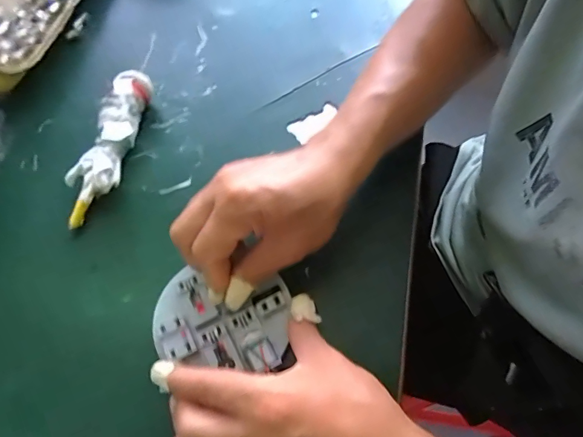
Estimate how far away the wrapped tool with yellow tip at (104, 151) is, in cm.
37.1
